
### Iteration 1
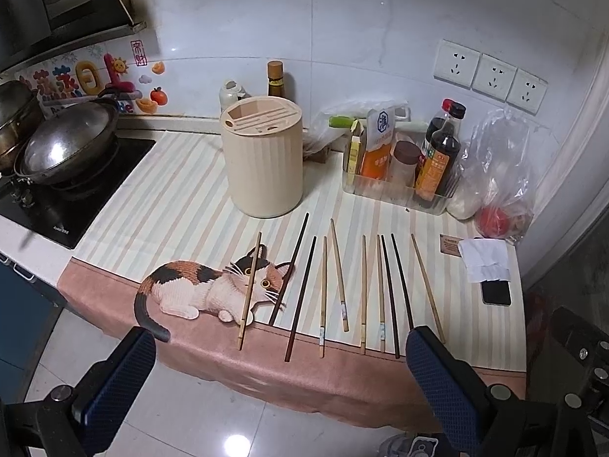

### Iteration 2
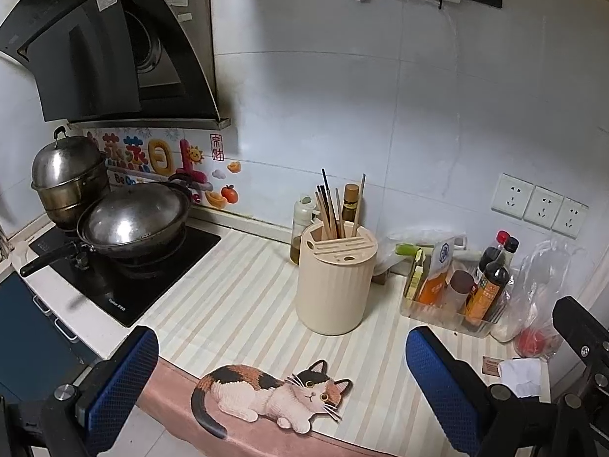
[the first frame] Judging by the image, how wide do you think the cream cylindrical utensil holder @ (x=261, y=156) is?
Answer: ~5.5 inches
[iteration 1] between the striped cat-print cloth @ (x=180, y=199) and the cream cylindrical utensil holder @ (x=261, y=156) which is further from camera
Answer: The striped cat-print cloth
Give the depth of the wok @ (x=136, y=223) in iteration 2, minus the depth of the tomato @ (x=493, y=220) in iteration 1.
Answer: 7.0 inches
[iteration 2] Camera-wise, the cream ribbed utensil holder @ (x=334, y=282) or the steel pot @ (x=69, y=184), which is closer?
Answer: The cream ribbed utensil holder
